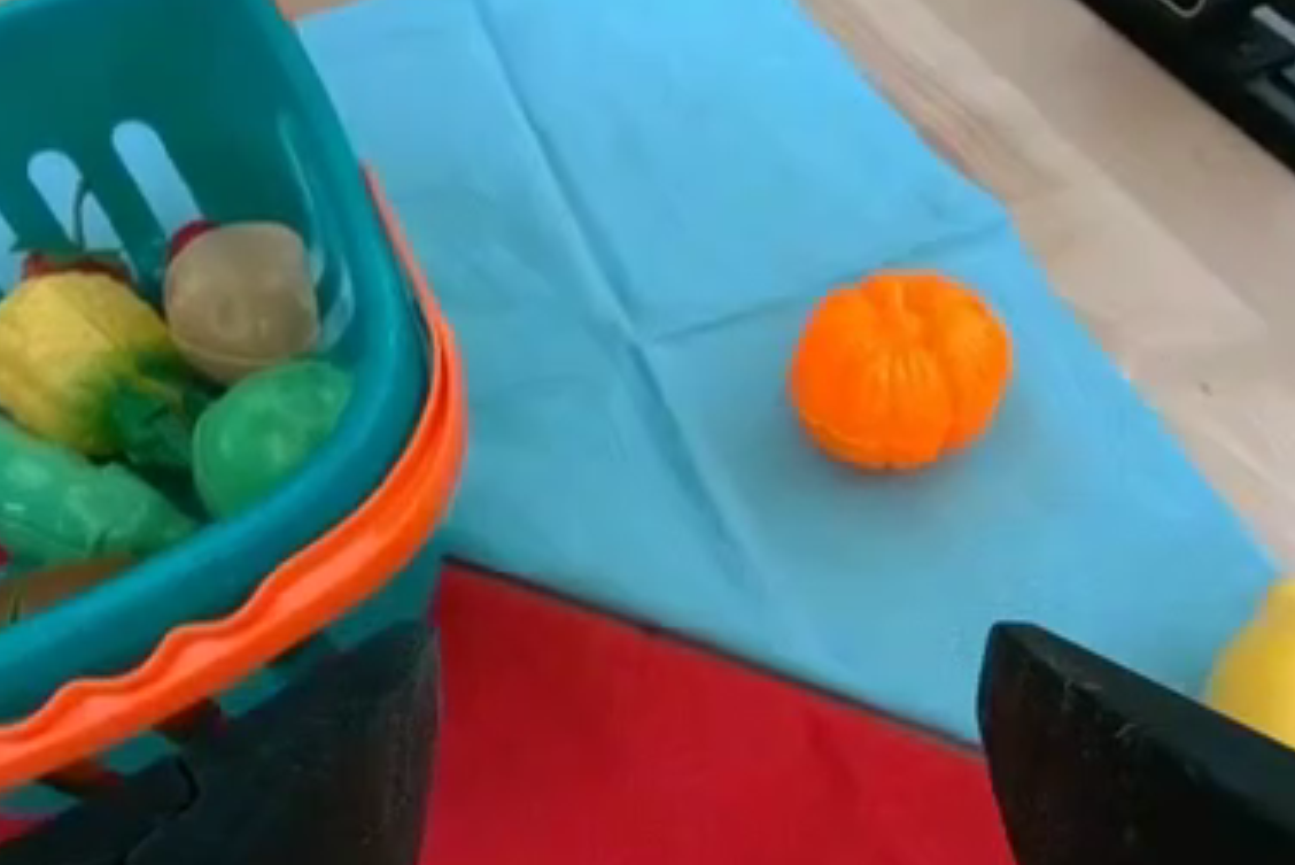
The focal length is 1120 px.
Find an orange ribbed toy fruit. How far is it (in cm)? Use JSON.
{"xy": [900, 370], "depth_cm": 26.0}
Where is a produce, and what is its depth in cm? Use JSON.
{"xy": [273, 418], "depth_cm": 26.2}
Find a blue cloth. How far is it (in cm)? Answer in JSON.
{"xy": [656, 170], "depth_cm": 36.9}
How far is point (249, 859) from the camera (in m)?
0.063
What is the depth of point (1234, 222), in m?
0.326
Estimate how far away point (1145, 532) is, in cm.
26.6
